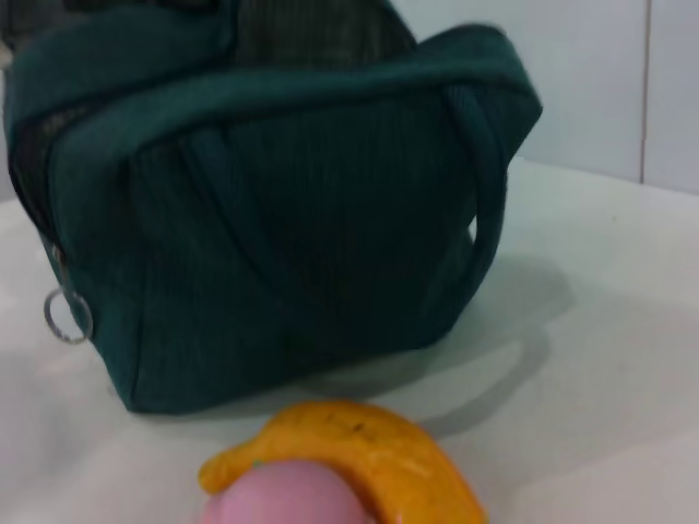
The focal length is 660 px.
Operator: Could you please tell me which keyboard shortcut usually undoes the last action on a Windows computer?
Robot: Ctrl+Z
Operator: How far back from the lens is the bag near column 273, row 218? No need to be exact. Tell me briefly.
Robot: About 28 centimetres.
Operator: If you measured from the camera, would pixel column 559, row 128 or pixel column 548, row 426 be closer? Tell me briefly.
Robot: Pixel column 548, row 426 sits closer.
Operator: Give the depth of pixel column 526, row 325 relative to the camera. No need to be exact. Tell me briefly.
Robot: It's about 38 centimetres away.
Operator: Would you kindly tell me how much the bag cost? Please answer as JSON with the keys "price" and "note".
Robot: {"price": null, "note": "The price of the bag can't be told from the photo."}
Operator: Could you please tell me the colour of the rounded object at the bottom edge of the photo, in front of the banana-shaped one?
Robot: Pink
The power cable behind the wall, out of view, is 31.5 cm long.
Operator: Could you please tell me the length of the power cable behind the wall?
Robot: 31.5 cm
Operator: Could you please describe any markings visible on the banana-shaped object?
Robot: It has a few small dark marks on its upper surface.
